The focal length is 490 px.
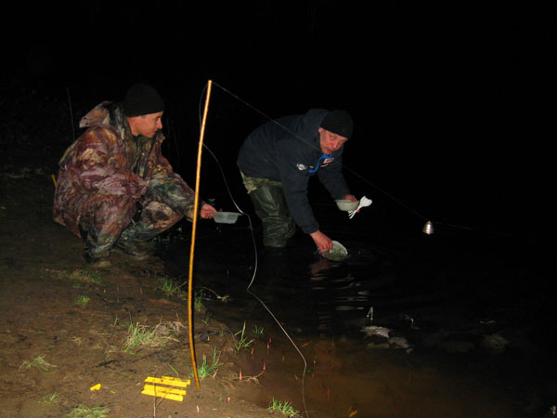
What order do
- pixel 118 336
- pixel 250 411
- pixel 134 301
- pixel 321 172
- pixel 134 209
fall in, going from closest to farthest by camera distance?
pixel 250 411
pixel 118 336
pixel 134 301
pixel 134 209
pixel 321 172

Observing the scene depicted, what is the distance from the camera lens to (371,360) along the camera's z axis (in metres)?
2.94

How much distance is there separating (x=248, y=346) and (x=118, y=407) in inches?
39.8

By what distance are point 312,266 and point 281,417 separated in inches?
99.3

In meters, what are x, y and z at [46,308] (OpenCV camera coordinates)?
(-1.41, 0.61, 2.97)

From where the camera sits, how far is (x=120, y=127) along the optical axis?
12.5ft

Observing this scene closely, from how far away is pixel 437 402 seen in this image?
2.57m

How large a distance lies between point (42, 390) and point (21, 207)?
12.3 feet

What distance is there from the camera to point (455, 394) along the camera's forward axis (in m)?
2.65

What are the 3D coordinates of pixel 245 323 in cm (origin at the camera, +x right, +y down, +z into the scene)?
(-23, 79, 334)

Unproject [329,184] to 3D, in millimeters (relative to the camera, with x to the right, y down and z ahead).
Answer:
(527, -256, 5074)

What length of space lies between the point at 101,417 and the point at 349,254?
11.1ft

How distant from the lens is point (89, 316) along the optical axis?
9.64 feet

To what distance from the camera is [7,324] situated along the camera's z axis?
2.71 meters

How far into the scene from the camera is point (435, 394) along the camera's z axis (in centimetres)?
264

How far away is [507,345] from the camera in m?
3.20

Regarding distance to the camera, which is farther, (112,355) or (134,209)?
(134,209)

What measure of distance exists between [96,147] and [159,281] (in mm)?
1132

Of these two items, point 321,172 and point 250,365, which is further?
point 321,172

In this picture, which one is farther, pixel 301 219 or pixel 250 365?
pixel 301 219

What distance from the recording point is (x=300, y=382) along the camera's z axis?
2.65 m

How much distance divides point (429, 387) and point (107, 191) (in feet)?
8.54

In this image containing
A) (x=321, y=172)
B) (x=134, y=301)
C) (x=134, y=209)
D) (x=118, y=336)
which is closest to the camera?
(x=118, y=336)
